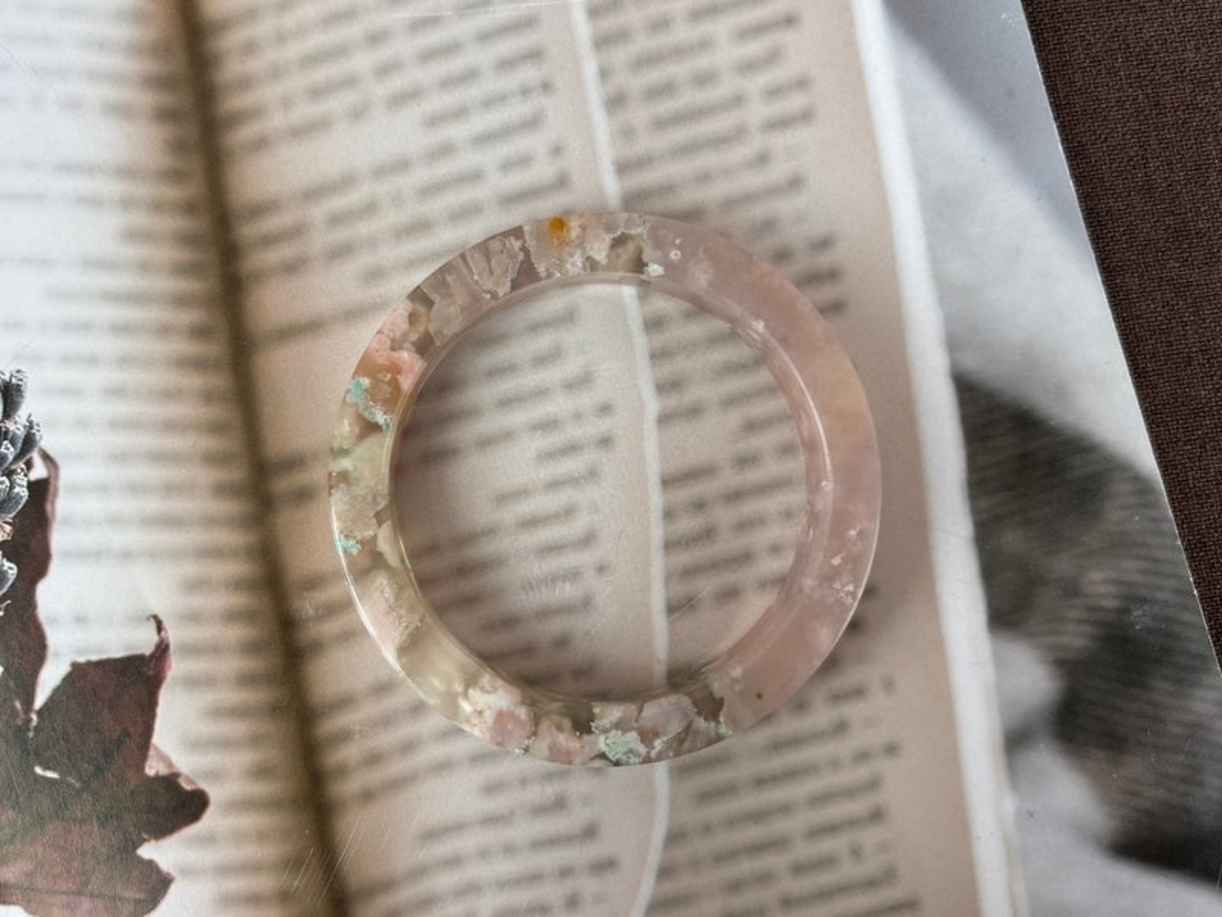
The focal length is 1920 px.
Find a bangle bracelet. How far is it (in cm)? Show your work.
Position in the image: (819, 535)
Endpoints: (484, 242), (732, 732)
Size in the image = sqrt((732 - 484)^2 + (732 - 242)^2) = 549 px
Physical size ≈ 7.4 cm
Distance from the camera = focal length * physical size / size in the image = 1920 * 7.4 / 549 = 25.9 cm
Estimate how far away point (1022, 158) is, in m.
0.27
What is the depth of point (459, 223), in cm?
26.8
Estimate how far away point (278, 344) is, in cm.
26.9
